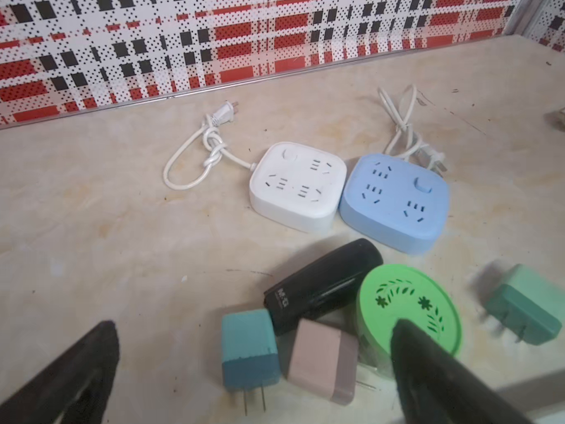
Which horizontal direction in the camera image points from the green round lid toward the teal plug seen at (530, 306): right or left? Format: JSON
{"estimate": "right"}
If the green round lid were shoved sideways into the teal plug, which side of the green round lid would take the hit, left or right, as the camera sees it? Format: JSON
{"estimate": "right"}
